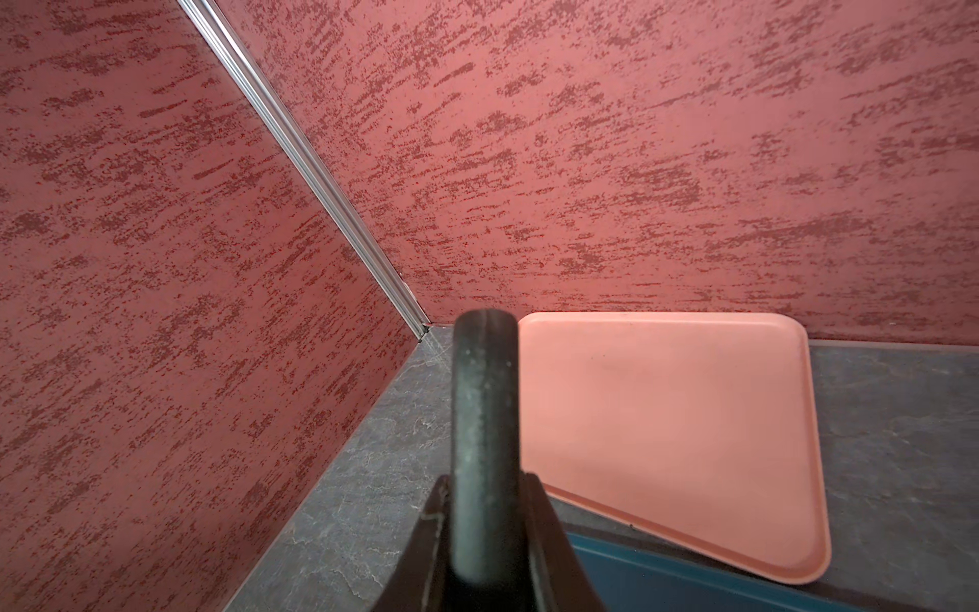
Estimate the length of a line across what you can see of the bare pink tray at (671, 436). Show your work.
True size ≈ 26.5 cm
Opposite edges: (675, 313), (675, 542)
Size in pixels = 542 - 313 = 229 px
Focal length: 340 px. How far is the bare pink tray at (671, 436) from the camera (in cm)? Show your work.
Depth = focal length * true size / size in pixels = 340 * 26.5 / 229 = 39.3 cm
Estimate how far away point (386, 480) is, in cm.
50.8
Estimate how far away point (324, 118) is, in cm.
55.8
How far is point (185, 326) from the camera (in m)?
0.50
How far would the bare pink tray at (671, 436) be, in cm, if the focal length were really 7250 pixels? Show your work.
Depth = focal length * true size / size in pixels = 7250 * 26.5 / 229 = 839.0 cm
